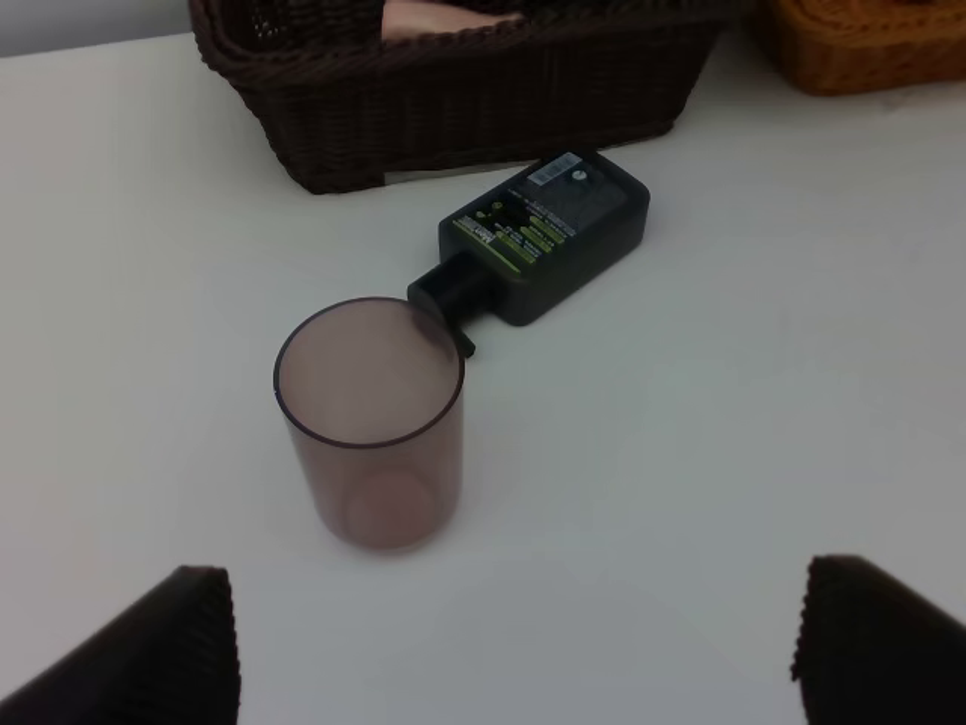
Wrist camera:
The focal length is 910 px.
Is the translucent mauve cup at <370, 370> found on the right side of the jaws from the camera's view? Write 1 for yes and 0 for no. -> 0
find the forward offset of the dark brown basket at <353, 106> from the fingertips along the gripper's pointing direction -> About 39.0 centimeters.
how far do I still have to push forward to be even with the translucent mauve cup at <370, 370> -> Around 24.4 centimeters forward.
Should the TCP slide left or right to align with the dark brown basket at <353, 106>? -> left
